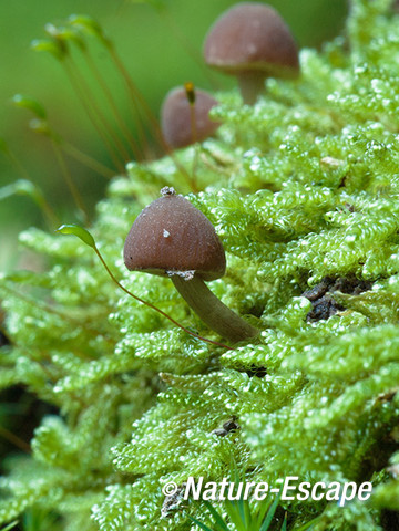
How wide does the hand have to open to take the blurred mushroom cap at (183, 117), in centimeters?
1.3 cm.
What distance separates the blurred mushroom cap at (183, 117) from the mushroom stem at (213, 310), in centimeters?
6.1 cm.
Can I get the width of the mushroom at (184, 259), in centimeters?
1.2 cm.
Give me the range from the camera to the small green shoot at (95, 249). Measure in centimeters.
10.6 cm.
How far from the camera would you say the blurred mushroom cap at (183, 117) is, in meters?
0.160 m.
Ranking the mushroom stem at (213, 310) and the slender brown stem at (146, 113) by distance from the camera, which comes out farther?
The slender brown stem.
